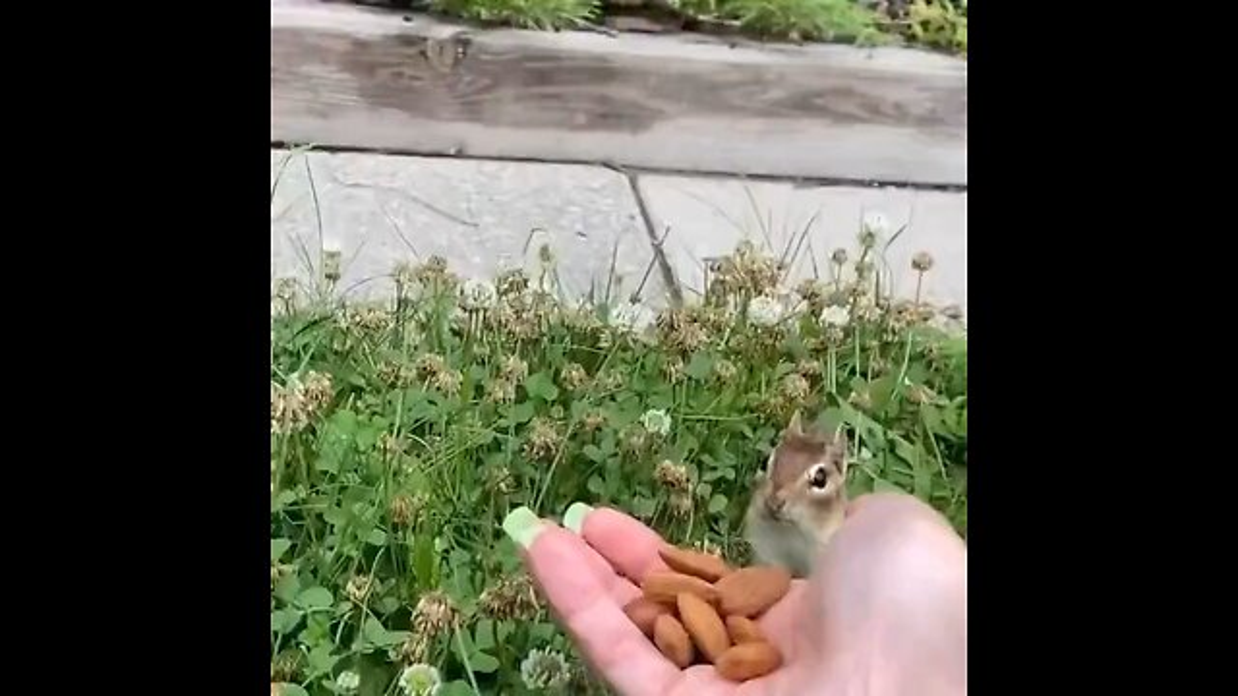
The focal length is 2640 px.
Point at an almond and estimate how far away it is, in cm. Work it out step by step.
Location: (751, 590)
Edges: (718, 602), (790, 579)
Span in pixels = sqrt((790 - 718)**2 + (602 - 579)**2) = 76 px
Physical span ~ 2.4 cm
Distance = focal length * physical span / span in pixels = 2640 * 2.4 / 76 = 83.4 cm
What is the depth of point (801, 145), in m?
0.883
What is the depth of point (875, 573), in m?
0.834
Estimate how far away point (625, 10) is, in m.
0.883
